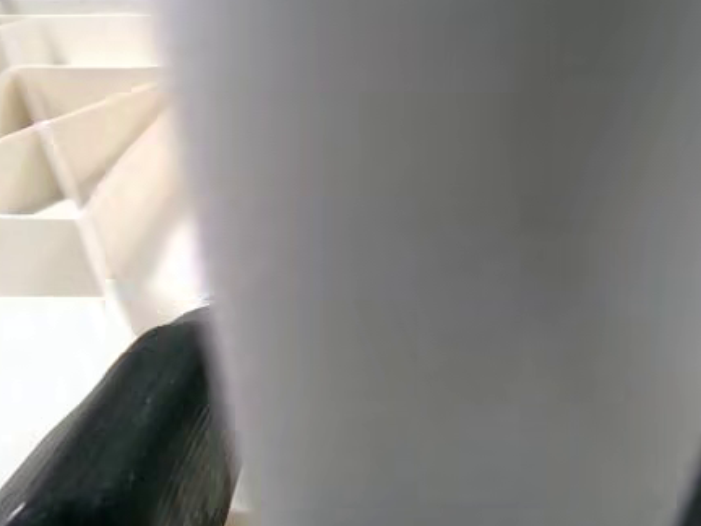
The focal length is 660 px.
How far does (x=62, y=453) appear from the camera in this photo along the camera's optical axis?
64 millimetres

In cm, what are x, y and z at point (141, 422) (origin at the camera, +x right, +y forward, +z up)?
(-2.0, 6.5, -1.5)

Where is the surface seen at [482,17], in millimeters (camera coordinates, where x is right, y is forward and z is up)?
(9, 46, 17)

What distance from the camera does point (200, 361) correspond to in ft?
0.240

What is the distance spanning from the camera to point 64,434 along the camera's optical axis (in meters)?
0.066

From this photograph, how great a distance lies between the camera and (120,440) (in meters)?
0.064

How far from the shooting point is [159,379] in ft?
0.231

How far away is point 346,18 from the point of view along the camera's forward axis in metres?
0.047

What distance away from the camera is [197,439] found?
71mm

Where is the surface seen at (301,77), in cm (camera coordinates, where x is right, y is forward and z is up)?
(-0.4, 5.0, 1.4)

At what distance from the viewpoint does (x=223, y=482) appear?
7.7 centimetres

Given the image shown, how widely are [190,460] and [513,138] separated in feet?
0.151

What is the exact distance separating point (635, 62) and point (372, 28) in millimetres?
22

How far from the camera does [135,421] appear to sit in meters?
0.066

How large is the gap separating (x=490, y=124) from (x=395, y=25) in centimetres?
1.0
